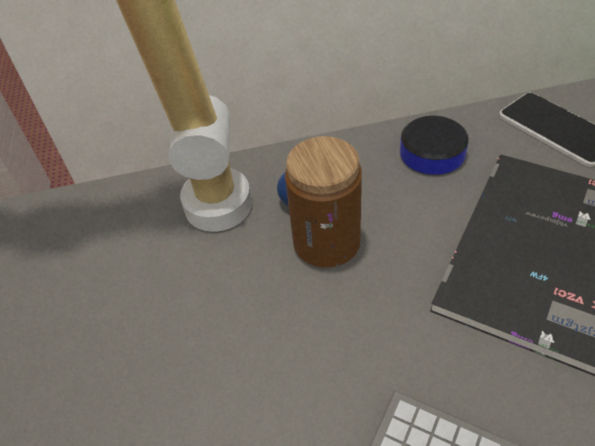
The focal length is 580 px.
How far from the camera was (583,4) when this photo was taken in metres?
1.190

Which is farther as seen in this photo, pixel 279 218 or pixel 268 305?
pixel 279 218

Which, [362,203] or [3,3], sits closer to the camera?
[362,203]

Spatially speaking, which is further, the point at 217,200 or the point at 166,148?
the point at 166,148

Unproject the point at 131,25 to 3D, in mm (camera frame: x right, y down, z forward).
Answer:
(-151, -180, 521)

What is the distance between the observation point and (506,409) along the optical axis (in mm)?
546

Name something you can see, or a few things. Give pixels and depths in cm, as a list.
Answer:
- can (434, 145): 73.6 cm
- phone (560, 129): 77.7 cm
- book (545, 263): 63.1 cm

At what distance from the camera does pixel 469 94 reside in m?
1.300

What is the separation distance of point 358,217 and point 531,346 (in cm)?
21.6

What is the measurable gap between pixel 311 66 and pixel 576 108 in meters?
0.518

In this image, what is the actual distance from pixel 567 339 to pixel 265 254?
0.332 meters

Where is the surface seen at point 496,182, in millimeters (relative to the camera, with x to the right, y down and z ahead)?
(243, -49, 713)

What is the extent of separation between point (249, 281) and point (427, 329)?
7.99 inches

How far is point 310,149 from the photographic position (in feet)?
1.958

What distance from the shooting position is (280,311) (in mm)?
632

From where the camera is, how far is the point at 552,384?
559 millimetres

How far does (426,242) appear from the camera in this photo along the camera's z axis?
68.0 centimetres

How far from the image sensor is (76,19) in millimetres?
979
